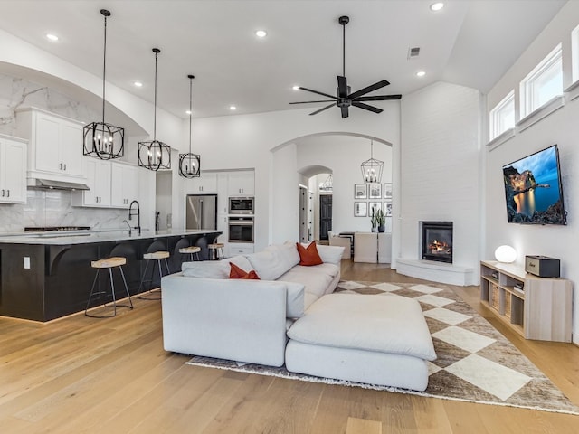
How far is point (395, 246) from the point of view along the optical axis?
276 inches

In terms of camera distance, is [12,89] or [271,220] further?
[271,220]

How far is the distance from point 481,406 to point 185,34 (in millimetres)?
5160

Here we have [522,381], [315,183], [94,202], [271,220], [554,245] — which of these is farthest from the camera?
[315,183]

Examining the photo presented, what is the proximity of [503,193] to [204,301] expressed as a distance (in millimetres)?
4479

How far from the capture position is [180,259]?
5867 mm

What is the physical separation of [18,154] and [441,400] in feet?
20.6

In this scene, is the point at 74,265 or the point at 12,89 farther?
the point at 12,89

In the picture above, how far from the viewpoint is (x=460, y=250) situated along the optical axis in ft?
18.9

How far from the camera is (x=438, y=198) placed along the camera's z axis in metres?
6.08

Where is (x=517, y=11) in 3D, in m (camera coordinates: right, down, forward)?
(2.47, -2.24, 3.53)

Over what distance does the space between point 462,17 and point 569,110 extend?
183 centimetres

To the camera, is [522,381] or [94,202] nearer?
[522,381]

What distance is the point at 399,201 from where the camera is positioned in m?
6.97

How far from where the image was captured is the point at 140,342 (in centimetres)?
304

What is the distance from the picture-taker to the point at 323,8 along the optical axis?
12.8ft

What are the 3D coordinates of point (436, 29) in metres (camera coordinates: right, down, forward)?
(1.96, -2.50, 4.32)

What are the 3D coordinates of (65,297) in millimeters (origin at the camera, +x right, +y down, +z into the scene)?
(-2605, 942, 3775)

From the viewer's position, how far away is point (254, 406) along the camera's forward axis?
200 centimetres

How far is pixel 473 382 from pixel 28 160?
21.2ft

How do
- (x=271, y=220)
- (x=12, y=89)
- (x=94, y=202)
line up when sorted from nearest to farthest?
1. (x=12, y=89)
2. (x=94, y=202)
3. (x=271, y=220)

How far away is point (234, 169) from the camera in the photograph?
7.91m

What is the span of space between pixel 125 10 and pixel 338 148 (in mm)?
7677
